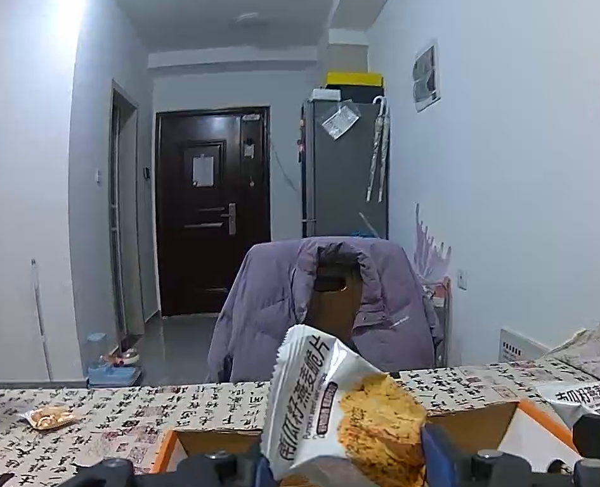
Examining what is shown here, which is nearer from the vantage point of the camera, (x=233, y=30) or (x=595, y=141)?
(x=595, y=141)

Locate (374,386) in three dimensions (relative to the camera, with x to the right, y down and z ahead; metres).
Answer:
(0.026, 0.050, 0.160)

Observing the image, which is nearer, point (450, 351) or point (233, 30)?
point (450, 351)

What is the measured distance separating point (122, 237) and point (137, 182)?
22.65 inches

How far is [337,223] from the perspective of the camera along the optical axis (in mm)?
3202

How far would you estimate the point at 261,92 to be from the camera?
187.02 inches

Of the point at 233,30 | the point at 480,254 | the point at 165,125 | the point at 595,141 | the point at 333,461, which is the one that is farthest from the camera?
the point at 165,125

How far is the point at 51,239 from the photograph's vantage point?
2.530 metres

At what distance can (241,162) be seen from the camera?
4.819 meters

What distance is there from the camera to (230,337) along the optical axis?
4.131 ft

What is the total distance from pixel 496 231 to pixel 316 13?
2.843 meters

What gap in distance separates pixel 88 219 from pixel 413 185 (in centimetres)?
206.4

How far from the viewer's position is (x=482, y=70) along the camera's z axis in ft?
5.686

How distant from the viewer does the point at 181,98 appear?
4.663 meters

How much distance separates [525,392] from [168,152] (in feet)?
15.117

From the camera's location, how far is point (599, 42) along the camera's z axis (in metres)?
1.013

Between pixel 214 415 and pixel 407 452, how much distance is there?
49.4cm

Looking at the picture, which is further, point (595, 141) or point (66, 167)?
point (66, 167)

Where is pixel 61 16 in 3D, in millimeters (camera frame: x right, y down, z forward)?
(-1514, -1469, 2464)

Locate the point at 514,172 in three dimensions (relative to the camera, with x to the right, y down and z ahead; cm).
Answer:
(73.8, -27.0, 153.8)

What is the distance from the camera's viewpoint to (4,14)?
240.1cm

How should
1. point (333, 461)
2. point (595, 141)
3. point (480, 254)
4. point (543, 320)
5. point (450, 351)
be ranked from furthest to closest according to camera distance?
point (450, 351)
point (480, 254)
point (543, 320)
point (595, 141)
point (333, 461)

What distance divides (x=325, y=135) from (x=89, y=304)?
74.71 inches
